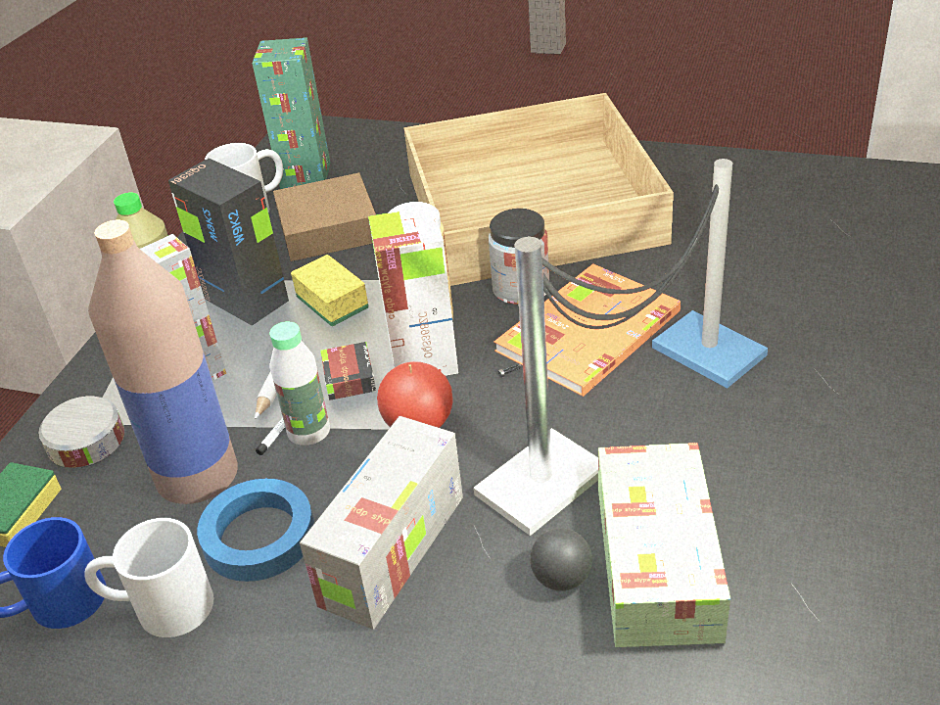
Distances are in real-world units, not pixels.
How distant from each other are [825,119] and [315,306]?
89.62 inches

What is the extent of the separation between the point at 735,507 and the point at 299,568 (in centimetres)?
42.8

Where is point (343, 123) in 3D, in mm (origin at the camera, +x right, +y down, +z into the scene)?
(-201, -362, 1742)

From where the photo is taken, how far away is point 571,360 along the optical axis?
1238 mm

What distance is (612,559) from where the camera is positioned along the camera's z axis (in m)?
0.958

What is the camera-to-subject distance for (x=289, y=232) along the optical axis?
56.53 inches

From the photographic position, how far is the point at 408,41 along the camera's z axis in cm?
381.6

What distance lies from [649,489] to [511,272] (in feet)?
1.267

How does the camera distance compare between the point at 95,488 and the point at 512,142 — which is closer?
the point at 95,488

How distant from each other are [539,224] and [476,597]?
477 mm

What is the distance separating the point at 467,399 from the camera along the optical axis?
4.019 ft

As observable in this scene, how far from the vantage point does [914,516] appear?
41.24 inches

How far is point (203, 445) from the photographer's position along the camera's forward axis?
109.9 centimetres

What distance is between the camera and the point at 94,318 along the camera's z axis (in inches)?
39.33

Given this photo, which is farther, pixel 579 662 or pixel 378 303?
pixel 378 303

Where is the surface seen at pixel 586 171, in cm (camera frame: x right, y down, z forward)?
(16.5, -25.8, 156.7)

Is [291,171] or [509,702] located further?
[291,171]
